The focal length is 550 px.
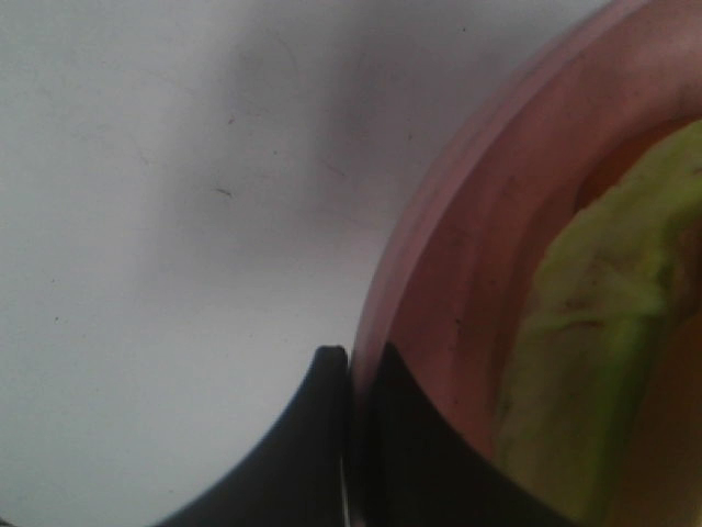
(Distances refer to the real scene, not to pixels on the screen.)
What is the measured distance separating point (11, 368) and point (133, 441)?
55mm

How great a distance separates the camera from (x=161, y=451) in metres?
0.23

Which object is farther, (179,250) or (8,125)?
(179,250)

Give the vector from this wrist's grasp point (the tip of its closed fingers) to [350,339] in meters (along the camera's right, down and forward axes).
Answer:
(0.000, 0.012, 0.121)

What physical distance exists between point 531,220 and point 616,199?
1.9 cm

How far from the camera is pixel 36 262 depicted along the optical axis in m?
0.20

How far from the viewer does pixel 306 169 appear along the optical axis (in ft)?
0.69

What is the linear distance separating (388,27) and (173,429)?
182 millimetres

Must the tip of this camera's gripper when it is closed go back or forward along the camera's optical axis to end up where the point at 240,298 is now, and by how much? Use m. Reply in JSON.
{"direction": "forward", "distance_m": 0.100}

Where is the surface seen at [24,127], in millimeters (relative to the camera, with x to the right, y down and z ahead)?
(-107, -37, 181)

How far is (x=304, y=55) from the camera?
198 mm

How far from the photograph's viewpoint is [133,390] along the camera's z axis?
22.0 cm

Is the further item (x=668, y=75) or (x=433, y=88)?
(x=433, y=88)

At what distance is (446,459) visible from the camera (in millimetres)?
74

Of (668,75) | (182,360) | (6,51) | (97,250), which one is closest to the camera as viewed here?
(668,75)

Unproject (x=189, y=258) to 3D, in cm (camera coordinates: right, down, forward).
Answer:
(-6.2, 0.6, 21.0)

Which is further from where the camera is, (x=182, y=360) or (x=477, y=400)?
(x=182, y=360)

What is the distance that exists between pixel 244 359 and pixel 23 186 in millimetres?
104

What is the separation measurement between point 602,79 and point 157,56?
13.9 cm

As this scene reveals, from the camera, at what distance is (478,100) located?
22.3cm

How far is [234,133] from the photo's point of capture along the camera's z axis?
200 millimetres

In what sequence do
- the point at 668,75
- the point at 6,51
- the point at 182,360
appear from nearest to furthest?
the point at 668,75 → the point at 6,51 → the point at 182,360

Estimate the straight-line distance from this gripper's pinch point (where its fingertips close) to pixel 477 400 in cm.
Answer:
3.4

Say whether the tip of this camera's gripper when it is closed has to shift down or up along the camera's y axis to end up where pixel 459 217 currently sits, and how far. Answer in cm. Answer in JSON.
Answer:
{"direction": "up", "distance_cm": 3.7}

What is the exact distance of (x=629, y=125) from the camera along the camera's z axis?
126 millimetres

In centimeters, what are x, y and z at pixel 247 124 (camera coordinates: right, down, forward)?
(-3.8, -4.3, 20.0)

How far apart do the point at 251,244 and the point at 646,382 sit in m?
0.14
